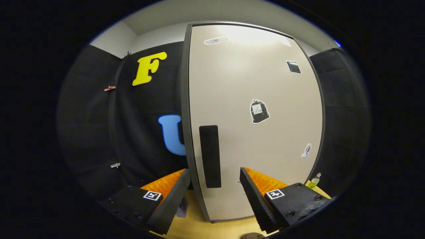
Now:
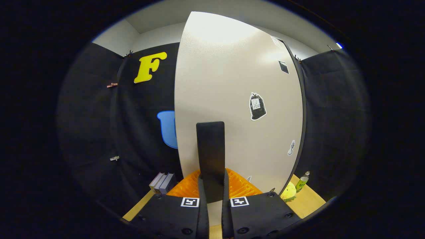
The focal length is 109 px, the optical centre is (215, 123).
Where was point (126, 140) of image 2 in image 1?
[126, 146]
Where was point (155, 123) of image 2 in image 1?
[157, 128]
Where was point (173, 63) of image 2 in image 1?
[174, 63]
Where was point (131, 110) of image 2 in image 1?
[131, 115]
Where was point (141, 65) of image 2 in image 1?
[140, 66]
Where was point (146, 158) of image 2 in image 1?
[149, 164]
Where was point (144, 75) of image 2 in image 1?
[143, 77]
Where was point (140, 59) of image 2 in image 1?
[138, 60]
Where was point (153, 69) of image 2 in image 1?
[152, 70]
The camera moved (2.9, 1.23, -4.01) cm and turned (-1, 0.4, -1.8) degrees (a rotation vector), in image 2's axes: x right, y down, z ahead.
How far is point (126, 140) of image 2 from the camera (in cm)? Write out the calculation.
In image 1: (126, 146)
Lens distortion: too large to triangulate
Depth ≈ 62.8 cm
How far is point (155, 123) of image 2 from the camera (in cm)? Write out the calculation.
In image 1: (157, 128)
Lens distortion: too large to triangulate
Depth ≈ 66.9 cm
